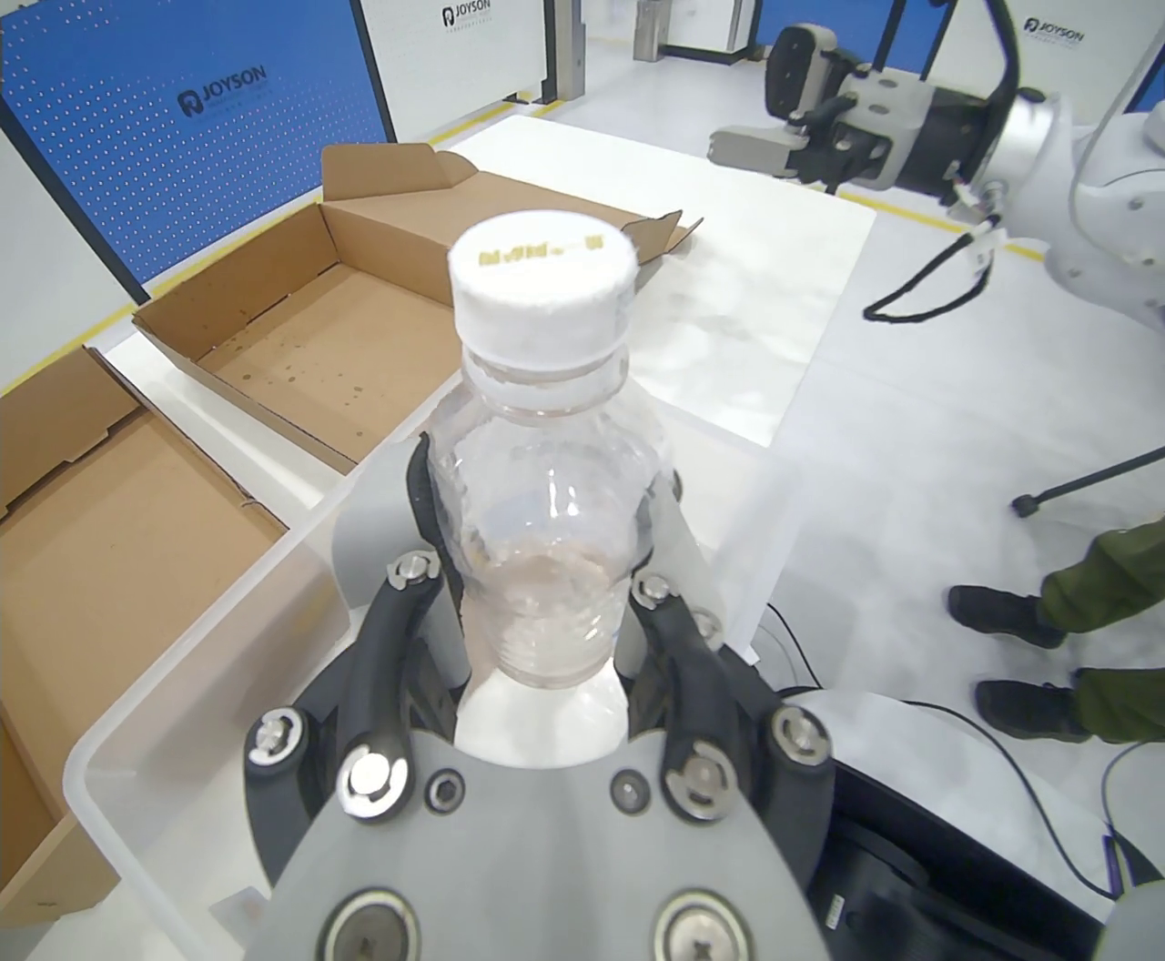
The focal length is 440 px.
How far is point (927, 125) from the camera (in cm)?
22.1
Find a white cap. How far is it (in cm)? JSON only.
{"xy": [543, 285], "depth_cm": 6.9}
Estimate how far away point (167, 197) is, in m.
1.620
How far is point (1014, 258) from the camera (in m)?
1.797
